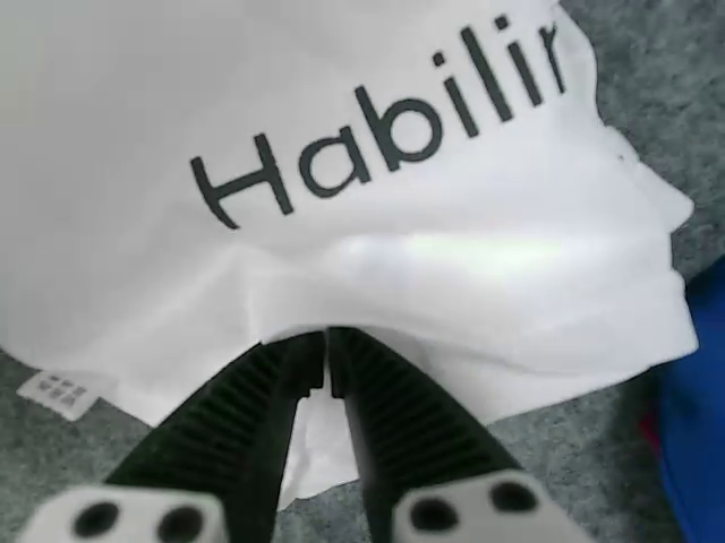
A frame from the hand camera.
how far away is the point at column 667, row 397 from the camera in this shot
Give it in millimetres. Just the number. Answer: 140
Report the depth value at the folded blue shirt near column 696, row 454. Give it in millimetres. Just the number. Answer: 129
How far into the scene is the point at column 116, row 370, counting from the camera? Give it in millimetres. Just the number. Answer: 142
What's the z-distance of the point at column 393, row 52 from the camera? Give it in millimetres. Just the number. Answer: 114
Depth estimate for the point at column 214, row 499, please. Give it in millimetres. Just the number. Answer: 76
Work out how far the point at column 667, row 397 is from the folded blue shirt near column 696, row 454. Give it in millimetres. Just the number. Answer: 16
How far apart are the point at column 254, row 321 and the point at column 393, row 52 in real space, point to point? Give it in millimetres. Just the number. Answer: 73
